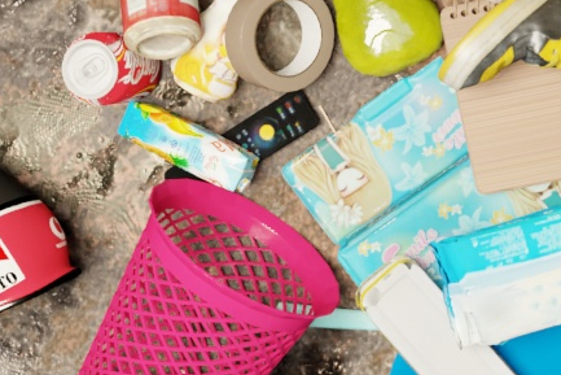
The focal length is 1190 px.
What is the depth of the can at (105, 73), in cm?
106.0
